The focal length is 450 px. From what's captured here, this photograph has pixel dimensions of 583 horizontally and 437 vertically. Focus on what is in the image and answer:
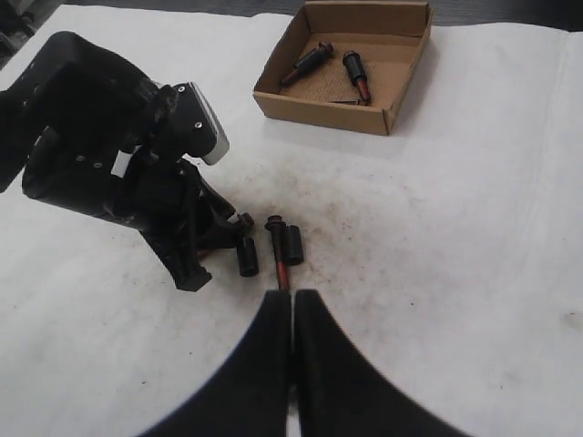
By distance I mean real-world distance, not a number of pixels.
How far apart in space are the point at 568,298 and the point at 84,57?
0.37 meters

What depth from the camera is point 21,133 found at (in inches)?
11.01

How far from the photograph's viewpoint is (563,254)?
35.0 centimetres

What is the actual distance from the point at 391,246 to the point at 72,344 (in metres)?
0.32

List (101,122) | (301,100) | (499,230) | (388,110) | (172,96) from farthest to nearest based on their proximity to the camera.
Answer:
(301,100), (388,110), (499,230), (172,96), (101,122)

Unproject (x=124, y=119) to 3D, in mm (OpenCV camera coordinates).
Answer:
(-112, -52, 299)

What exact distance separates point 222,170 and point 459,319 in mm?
285

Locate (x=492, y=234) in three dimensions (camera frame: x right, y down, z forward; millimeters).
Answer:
(167, 31, 374)

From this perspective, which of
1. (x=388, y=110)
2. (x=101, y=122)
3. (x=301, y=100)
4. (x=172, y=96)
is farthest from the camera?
(x=301, y=100)

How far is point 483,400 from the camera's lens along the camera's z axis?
31.5 centimetres

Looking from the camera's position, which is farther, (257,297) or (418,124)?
(418,124)

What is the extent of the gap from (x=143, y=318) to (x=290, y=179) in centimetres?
19.8

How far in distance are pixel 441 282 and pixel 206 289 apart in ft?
0.70

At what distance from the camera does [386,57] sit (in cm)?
51.5

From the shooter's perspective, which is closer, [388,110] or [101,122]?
[101,122]

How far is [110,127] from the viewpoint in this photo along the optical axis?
297 mm

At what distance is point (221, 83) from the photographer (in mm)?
578

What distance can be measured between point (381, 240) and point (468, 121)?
0.497 ft

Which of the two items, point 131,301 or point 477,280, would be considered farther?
point 131,301

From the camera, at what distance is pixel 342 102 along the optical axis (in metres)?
0.49

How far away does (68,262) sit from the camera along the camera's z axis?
0.49 meters

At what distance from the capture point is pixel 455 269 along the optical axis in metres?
0.37

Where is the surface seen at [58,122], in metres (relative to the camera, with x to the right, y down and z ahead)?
(-0.146, -0.047, 0.281)
